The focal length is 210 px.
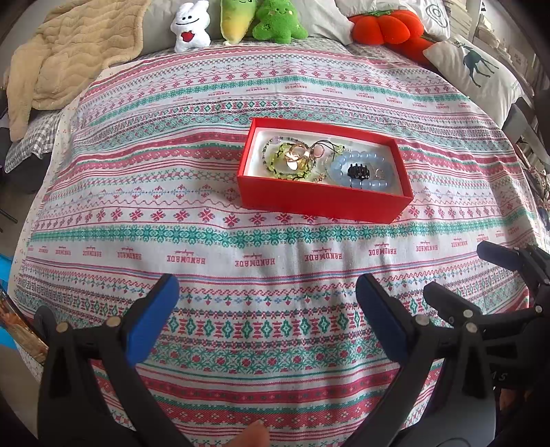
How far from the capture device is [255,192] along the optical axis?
0.207 metres

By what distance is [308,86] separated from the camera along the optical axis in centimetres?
33.0

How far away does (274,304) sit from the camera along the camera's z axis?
0.608ft

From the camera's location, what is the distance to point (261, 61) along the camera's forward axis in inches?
13.71

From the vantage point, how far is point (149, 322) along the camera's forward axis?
72mm

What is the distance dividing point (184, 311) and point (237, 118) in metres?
0.266

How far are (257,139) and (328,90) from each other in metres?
0.220

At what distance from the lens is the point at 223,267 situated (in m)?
0.202

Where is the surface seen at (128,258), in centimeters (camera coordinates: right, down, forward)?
(-15.4, 4.6, 19.6)

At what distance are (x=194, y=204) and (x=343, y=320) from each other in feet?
0.640

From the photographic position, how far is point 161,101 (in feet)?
1.096

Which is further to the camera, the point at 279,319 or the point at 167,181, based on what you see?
the point at 167,181

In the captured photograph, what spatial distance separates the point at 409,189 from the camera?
0.181m

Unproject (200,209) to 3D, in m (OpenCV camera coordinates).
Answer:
(-0.071, -0.008, 0.221)

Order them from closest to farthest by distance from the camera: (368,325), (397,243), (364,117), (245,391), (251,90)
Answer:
(245,391) → (368,325) → (397,243) → (364,117) → (251,90)

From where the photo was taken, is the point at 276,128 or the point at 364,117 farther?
the point at 364,117

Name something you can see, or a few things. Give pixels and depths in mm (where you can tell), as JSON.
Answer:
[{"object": "pale blue bead bracelet", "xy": [381, 163]}, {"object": "beige blanket", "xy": [69, 51]}, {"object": "deer pillow", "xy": [477, 72]}, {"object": "bedspread", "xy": [172, 192], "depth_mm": 228}, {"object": "red open box", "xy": [320, 202], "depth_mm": 207}, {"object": "orange pumpkin cushion", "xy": [384, 27]}]

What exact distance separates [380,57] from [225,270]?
74.4 centimetres
